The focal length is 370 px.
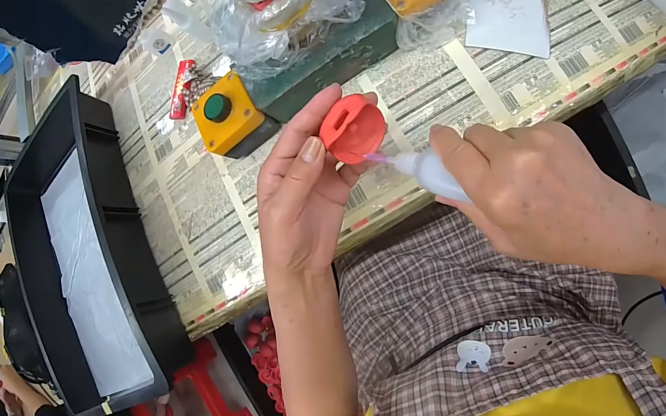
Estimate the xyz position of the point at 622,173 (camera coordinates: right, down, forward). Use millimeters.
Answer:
(405, -50, 405)

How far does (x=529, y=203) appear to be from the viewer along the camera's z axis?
0.545ft

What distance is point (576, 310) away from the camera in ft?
1.276

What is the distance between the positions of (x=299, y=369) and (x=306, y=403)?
0.045m

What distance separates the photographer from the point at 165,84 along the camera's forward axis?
469 mm

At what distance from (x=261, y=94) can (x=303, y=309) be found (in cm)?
20.5

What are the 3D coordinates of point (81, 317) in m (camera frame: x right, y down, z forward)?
(-0.447, 0.186, 0.517)

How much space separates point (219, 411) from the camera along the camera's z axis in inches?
47.97

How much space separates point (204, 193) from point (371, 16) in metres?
0.280

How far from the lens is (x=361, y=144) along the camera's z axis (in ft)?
0.899

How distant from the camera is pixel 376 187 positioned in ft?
1.210

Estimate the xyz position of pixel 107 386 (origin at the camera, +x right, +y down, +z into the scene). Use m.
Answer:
(-0.403, 0.305, 0.504)

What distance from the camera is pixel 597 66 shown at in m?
0.294

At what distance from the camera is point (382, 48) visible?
13.91 inches

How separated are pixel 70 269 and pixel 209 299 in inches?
12.94

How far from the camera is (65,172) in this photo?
546 millimetres
